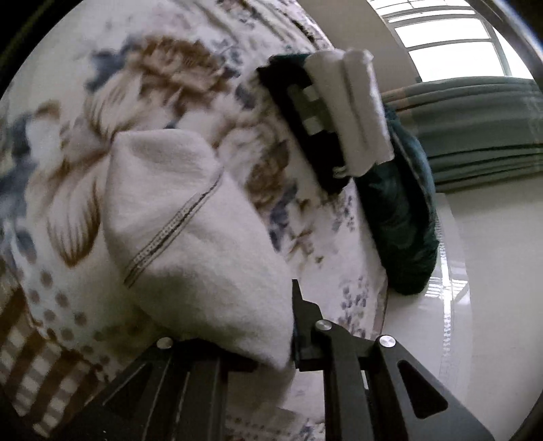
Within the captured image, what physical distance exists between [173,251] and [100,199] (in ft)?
0.397

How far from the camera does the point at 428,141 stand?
114.6 cm

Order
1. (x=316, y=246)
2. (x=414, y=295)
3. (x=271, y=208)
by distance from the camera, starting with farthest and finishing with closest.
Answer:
(x=414, y=295), (x=316, y=246), (x=271, y=208)

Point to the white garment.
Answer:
[190, 221]

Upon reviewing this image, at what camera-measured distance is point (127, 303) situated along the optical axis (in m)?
0.127

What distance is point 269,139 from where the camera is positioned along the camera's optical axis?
310mm

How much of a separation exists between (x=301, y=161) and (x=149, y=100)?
0.288m

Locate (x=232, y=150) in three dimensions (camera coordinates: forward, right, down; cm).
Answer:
(24.3, -5.1, -9.8)

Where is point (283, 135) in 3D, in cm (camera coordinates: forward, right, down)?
(34.3, 1.8, -16.6)

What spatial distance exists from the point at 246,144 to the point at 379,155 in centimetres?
26.6

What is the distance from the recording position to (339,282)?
0.445 meters

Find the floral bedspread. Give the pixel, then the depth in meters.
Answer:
(163, 68), 0.160 meters

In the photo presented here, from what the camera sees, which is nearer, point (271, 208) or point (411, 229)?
point (271, 208)

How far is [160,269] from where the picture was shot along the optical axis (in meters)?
0.063

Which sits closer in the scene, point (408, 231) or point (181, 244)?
point (181, 244)

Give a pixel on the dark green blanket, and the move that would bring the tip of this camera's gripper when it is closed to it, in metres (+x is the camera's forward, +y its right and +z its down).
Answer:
(400, 221), offset (0.475, 0.429, -0.063)

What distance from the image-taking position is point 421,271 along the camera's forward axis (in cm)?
75.5

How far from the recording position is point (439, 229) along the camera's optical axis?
3.356 ft

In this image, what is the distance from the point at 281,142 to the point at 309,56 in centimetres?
17.8

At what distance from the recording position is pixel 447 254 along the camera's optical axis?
882 mm
